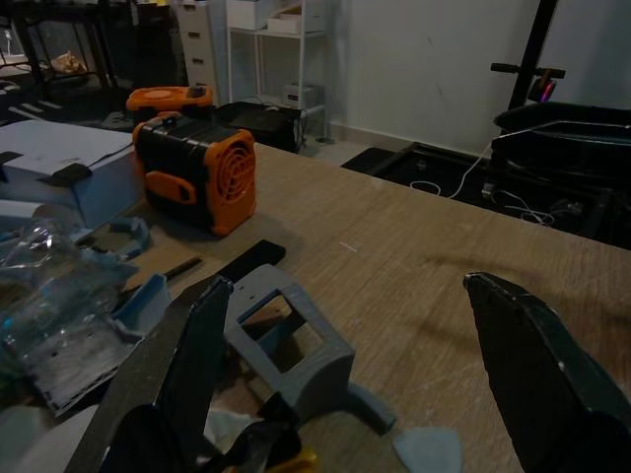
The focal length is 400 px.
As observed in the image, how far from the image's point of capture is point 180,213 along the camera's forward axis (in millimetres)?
356

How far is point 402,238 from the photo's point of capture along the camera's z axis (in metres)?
0.345

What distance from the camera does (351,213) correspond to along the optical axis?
38.1 centimetres

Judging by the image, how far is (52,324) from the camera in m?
0.207

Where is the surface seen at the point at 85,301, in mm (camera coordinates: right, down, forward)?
(-131, 36, 219)

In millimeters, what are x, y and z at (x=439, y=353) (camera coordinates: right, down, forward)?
(73, 71, 241)

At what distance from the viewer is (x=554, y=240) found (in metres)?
0.353

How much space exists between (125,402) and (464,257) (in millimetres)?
304

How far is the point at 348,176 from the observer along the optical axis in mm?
459

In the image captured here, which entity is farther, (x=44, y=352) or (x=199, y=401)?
(x=44, y=352)

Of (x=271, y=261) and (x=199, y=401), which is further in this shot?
(x=271, y=261)

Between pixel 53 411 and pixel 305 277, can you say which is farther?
pixel 305 277

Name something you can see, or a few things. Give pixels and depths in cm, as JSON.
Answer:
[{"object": "grey printed bracket", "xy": [296, 345], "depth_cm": 25.1}]

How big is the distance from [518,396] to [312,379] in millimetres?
120

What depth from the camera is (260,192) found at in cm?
41.9

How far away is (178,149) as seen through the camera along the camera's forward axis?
32.1 cm

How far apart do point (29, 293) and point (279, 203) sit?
0.756 ft

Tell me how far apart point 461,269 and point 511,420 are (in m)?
0.240
